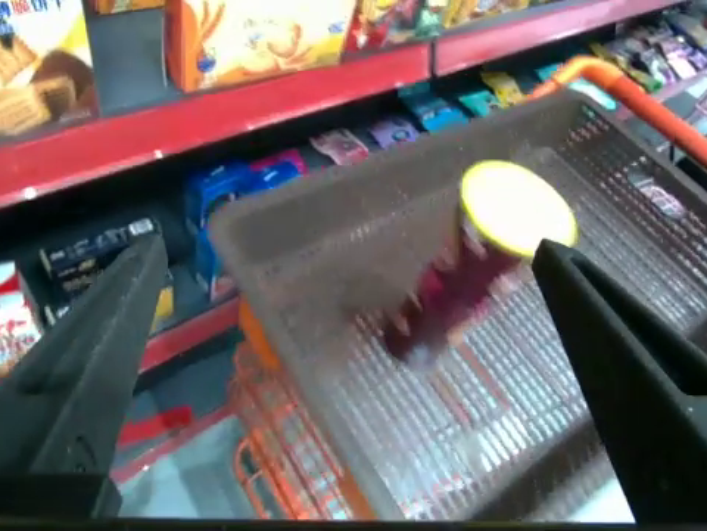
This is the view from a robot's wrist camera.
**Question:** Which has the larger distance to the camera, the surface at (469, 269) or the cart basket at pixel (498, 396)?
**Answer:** It's the cart basket at pixel (498, 396).

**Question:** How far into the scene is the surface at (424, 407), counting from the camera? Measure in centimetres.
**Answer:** About 45.0 centimetres.

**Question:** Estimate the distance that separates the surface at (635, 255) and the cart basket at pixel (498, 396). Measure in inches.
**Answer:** Looks like 10.7 inches.

